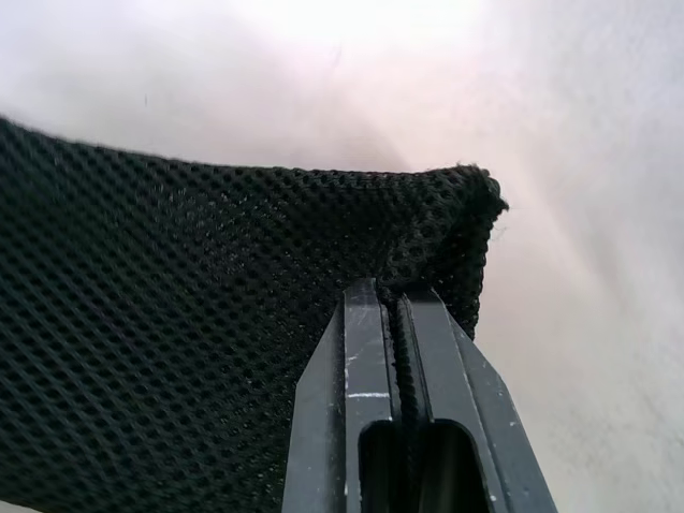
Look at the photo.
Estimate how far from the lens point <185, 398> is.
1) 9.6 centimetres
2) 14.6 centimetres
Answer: 1
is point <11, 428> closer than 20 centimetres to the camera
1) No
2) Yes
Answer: 2
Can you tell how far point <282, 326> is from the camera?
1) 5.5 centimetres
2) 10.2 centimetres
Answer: 2
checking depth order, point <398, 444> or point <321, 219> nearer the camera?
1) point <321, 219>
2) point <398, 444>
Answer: 2
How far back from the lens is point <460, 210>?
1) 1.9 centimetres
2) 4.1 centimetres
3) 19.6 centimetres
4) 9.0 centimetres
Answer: 4
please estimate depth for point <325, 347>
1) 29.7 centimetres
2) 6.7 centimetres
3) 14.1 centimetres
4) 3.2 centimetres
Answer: 2
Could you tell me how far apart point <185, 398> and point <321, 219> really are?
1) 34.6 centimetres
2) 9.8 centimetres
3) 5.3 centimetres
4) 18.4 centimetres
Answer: 3
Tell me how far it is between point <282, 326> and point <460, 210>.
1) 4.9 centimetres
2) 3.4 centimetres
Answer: 1
